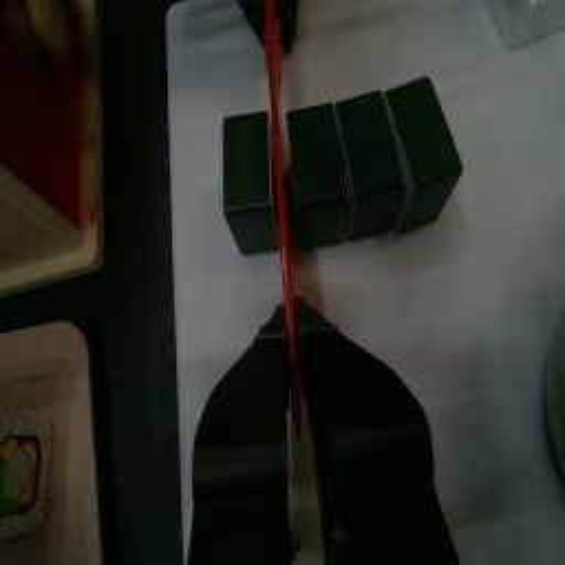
- Not the pixel distance, the real one: how far is the surface at [142, 230] from the surface at [113, 411]?
- 68 millimetres.
- Tell me the distance between the camera and the surface at [201, 173].
- 178 millimetres.
- what's the real distance the surface at [270, 296] to the surface at [497, 288]
- 103 millimetres.
- What's the camera depth reading for the surface at [270, 296]?
- 163 millimetres.
- Give me the direct distance from the surface at [135, 387] to the surface at [201, 173].
- 85 millimetres.
- How far off is the surface at [135, 387] from whoever took this picture?
- 162 millimetres.
- Say whether the surface at [544, 62] is located less than 100 millimetres from the camera that shot this.
- No.
